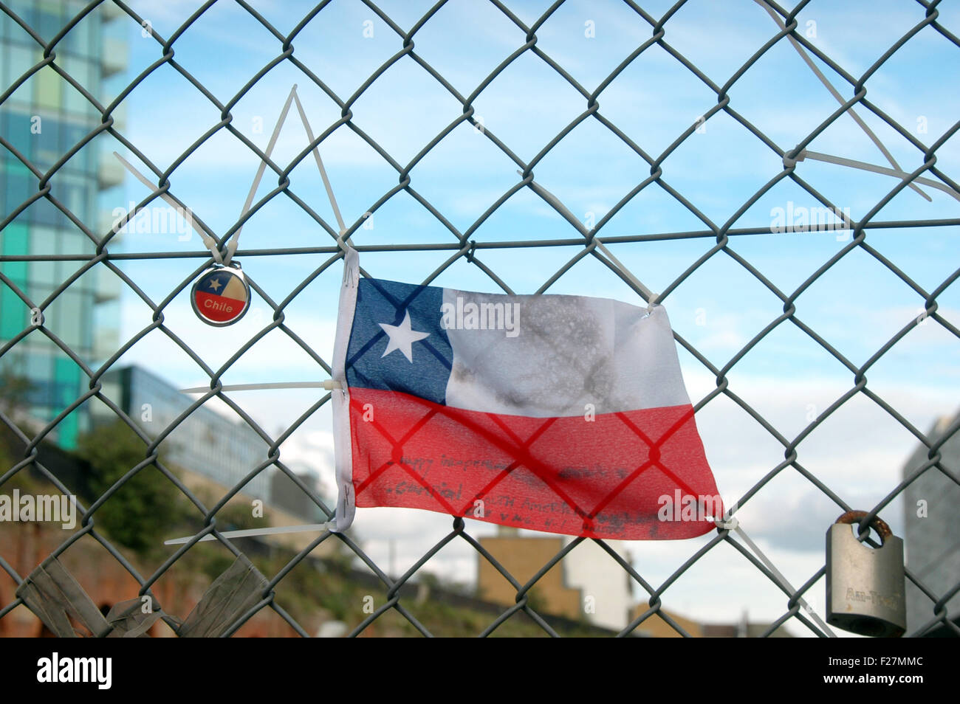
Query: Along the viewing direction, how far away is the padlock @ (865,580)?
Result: 67.6 cm
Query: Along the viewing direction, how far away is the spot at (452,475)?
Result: 72.5 cm
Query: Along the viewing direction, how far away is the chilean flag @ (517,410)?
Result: 72.7 cm
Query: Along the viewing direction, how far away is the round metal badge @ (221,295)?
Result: 74.8 cm
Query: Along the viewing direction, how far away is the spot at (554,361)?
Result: 72.7 cm
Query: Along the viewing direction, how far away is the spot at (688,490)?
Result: 70.7 cm
